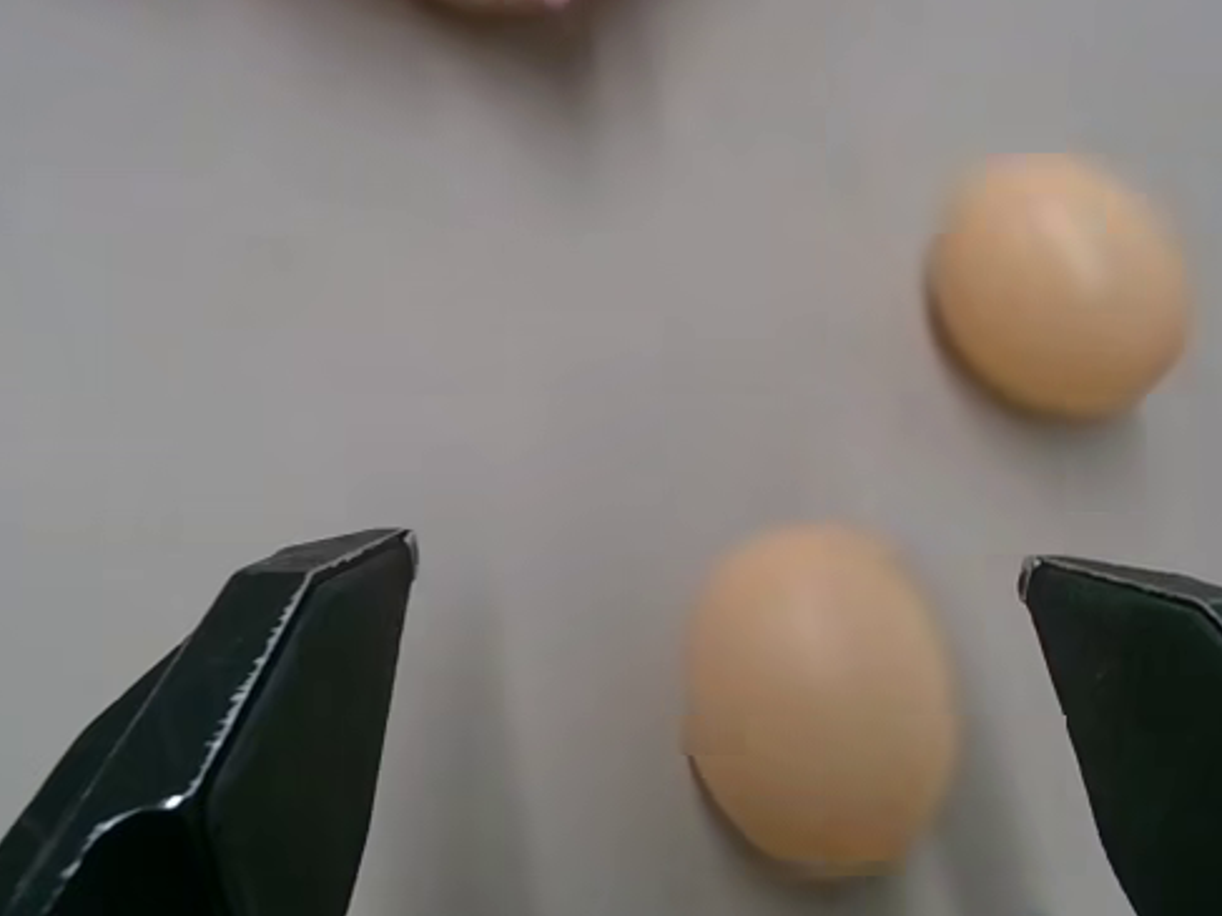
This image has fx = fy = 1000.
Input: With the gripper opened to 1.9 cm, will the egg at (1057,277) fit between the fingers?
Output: no
